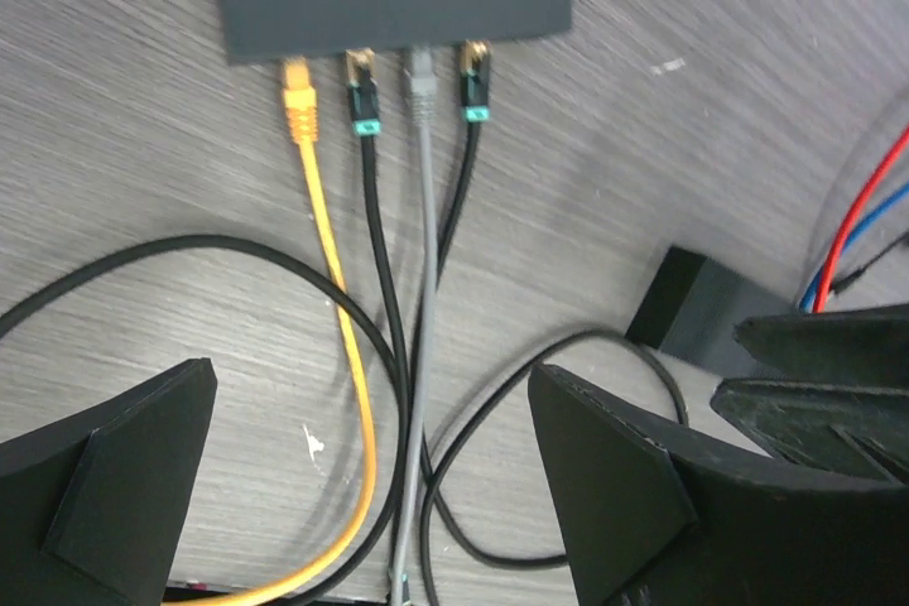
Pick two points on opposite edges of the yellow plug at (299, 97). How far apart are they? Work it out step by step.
Actual size ≈ 3.3 cm
Endpoints: (295, 58), (305, 141)
Size in pixels = √((305 - 295)² + (141 - 58)²) = 84 px
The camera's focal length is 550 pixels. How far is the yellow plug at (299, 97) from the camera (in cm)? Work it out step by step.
Distance = focal length · actual size / size in pixels = 550 · 3.3 / 84 = 21.6 cm
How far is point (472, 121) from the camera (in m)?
0.263
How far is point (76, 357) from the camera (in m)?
0.250
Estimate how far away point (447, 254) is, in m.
0.287
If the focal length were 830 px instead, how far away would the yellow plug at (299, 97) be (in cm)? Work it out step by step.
Distance = focal length · actual size / size in pixels = 830 · 3.3 / 84 = 32.6 cm
